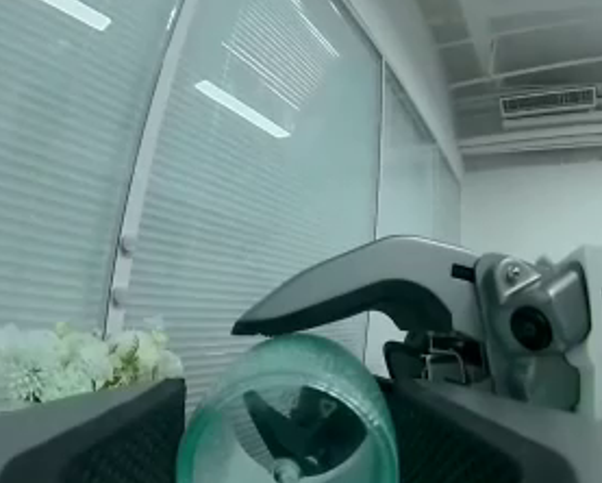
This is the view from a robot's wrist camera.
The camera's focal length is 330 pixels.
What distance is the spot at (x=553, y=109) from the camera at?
roughly 262.5 centimetres
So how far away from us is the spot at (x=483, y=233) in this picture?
roughly 333.2 centimetres
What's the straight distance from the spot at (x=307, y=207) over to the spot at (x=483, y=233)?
roughly 300.3 centimetres
